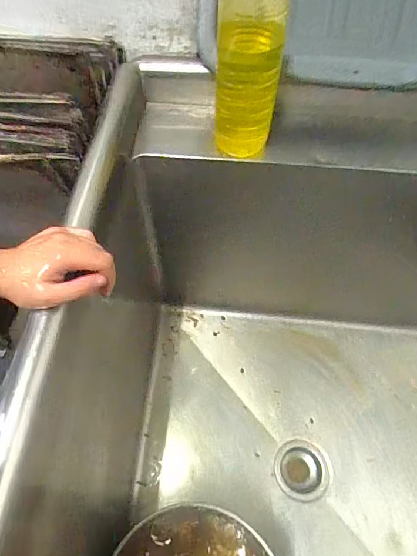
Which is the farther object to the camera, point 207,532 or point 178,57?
point 207,532

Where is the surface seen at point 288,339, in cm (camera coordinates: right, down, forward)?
(19.9, 15.4, 97.8)

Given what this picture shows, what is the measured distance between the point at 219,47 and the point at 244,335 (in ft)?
2.154

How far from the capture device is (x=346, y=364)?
3.158 ft

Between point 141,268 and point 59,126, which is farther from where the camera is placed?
point 141,268

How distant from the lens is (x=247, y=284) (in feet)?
2.942

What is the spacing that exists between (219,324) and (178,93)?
56.4 cm

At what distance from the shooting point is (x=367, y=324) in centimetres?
98.6

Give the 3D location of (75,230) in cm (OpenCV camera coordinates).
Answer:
(-14.0, -5.0, 39.9)

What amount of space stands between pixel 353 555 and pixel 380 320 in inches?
19.72

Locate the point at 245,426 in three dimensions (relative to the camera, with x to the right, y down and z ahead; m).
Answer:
(0.083, 0.337, 0.885)

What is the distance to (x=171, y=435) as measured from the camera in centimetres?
86.9

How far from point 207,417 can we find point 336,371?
1.098 ft

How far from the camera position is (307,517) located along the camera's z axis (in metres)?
0.800

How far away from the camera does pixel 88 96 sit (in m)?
0.553

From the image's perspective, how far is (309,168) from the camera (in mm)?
576

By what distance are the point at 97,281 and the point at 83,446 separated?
624 mm

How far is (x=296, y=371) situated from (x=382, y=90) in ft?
2.084

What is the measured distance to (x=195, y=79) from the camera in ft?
1.988

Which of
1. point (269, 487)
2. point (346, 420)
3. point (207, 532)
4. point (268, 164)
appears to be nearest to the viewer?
point (268, 164)

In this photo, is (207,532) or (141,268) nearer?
(207,532)

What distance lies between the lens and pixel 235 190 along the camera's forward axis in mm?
642

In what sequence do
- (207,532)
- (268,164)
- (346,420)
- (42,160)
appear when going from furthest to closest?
(346,420), (207,532), (268,164), (42,160)
